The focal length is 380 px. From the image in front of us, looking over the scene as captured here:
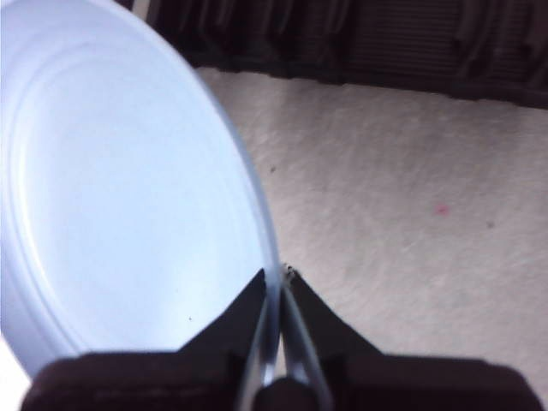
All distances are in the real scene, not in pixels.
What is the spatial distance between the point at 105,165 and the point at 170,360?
12.4 centimetres

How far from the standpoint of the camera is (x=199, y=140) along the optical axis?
137 mm

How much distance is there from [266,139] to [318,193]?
0.078 meters

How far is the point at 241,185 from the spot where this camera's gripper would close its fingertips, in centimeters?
4.1

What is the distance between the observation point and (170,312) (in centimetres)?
16.4

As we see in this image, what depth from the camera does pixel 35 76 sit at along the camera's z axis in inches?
6.22

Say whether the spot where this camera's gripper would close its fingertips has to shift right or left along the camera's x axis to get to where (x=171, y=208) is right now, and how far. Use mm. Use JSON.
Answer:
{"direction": "left", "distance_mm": 44}

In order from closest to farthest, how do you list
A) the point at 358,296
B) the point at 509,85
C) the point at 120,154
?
the point at 120,154
the point at 509,85
the point at 358,296

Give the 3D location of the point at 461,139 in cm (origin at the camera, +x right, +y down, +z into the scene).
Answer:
(15.1, -5.4, 32.4)

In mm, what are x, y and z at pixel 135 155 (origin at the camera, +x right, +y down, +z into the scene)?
(-57, -19, 152)

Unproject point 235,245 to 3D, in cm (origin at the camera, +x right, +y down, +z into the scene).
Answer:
(-1.7, 1.5, 14.2)

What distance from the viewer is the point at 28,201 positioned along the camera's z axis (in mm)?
180

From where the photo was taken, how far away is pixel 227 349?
0.081 metres

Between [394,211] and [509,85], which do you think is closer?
[509,85]

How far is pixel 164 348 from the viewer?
0.553 ft

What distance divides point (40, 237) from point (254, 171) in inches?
4.68

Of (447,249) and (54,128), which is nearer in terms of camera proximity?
(54,128)

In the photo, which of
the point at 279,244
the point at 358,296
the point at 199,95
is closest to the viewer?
the point at 199,95

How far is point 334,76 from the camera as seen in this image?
353 mm

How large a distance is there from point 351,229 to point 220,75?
0.706ft

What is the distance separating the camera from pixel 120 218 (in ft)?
0.537

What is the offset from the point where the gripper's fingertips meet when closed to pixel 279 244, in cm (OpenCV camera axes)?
(-0.2, 1.0, 25.8)

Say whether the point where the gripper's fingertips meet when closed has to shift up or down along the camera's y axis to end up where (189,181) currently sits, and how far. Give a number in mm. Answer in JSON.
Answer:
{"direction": "up", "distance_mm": 38}

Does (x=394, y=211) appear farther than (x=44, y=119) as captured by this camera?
Yes

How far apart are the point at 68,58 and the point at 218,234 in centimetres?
8.9

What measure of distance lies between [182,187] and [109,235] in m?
0.047

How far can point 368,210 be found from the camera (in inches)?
13.79
